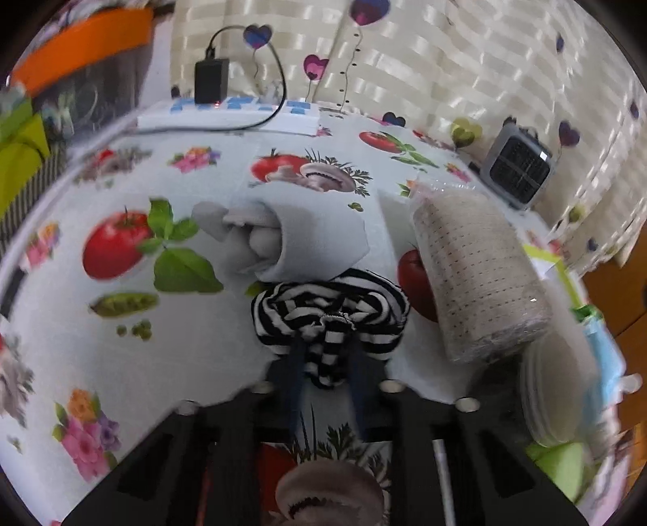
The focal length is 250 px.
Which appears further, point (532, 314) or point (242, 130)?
point (242, 130)

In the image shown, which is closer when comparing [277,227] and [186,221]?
[277,227]

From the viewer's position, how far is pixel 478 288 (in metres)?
0.115

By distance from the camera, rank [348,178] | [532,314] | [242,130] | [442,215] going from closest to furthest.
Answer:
[532,314] < [442,215] < [348,178] < [242,130]

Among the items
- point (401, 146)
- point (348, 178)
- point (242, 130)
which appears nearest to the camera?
point (348, 178)

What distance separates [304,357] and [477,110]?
526mm

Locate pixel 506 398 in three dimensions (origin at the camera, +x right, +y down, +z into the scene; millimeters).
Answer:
(100, 67, 96)

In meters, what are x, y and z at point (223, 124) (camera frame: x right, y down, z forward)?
(-0.125, -0.187, 0.252)

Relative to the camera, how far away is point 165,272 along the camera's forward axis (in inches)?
5.30

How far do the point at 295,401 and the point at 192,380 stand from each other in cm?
6.5

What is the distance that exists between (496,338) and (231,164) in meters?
0.249

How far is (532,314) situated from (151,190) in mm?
289

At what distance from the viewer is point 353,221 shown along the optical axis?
0.449ft

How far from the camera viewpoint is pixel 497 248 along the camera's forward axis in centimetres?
12.1

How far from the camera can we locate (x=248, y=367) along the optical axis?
0.383 feet

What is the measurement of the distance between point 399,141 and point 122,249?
39.5 cm

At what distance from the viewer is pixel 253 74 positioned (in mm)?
301

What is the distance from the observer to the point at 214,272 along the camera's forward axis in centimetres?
14.3

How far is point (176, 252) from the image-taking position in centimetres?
14.5

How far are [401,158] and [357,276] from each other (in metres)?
0.249

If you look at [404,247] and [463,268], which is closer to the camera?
[463,268]

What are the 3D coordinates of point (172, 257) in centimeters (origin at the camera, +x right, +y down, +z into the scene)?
(-9.8, -1.1, 14.2)

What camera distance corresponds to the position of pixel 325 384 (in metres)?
0.116
